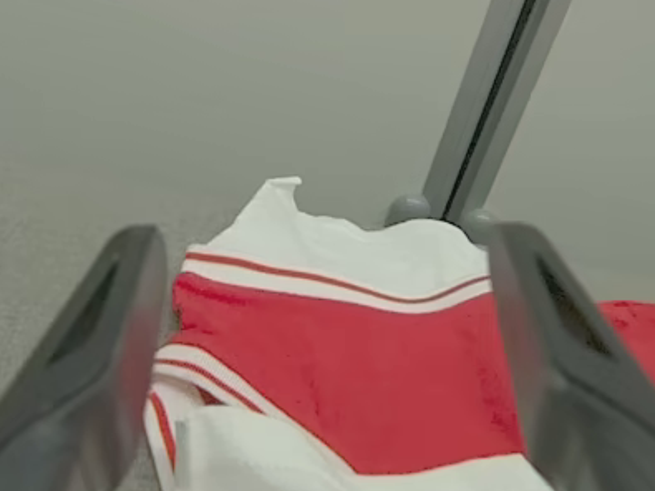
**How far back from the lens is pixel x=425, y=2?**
69.2 cm

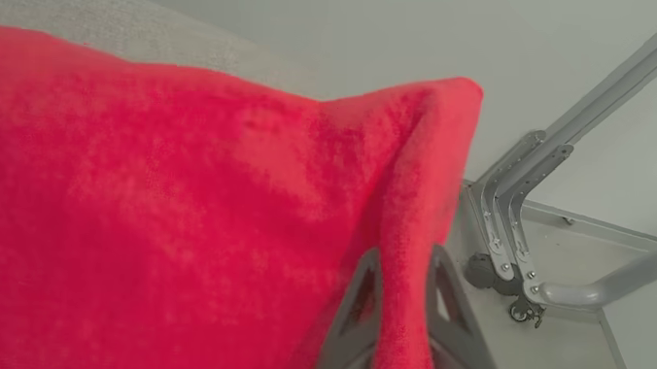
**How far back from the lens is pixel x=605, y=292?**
89.6 cm

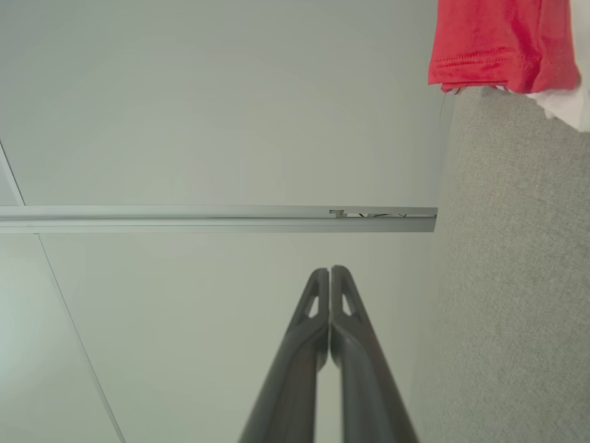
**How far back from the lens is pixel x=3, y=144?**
75.8 cm

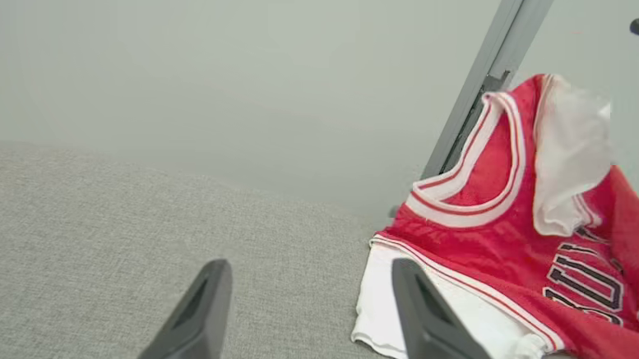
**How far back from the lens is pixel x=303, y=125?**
69.9 cm

